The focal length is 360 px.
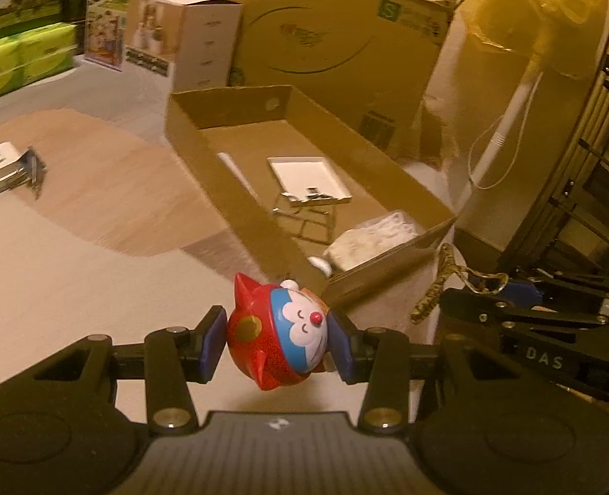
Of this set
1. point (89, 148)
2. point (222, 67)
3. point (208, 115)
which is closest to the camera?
point (89, 148)

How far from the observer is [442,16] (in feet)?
1.292

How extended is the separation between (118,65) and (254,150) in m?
0.373

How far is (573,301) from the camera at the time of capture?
183mm

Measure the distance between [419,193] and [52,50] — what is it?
682 millimetres

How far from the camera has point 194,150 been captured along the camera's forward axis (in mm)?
387

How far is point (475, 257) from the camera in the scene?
4.108 feet

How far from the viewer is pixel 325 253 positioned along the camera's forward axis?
35.0cm

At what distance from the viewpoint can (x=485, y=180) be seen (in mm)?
943

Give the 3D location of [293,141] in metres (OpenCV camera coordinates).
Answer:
(-0.015, -0.162, 0.537)

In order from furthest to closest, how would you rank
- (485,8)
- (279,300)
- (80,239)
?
1. (485,8)
2. (80,239)
3. (279,300)

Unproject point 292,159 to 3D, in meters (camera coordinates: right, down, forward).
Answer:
(-0.016, -0.119, 0.482)

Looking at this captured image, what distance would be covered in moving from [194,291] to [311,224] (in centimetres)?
16.2

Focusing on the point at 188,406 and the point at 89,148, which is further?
the point at 89,148

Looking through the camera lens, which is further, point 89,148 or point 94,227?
point 89,148

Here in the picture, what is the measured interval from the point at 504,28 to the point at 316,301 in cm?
90.0

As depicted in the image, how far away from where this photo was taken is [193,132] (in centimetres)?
37.5

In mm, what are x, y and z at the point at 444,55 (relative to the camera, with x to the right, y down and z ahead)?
(443, -579, 936)

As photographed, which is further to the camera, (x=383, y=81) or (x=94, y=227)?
(x=383, y=81)

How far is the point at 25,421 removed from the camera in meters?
0.047

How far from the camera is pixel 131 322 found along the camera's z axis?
0.262m

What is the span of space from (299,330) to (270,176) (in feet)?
1.136

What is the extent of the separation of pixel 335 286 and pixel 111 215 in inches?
9.27
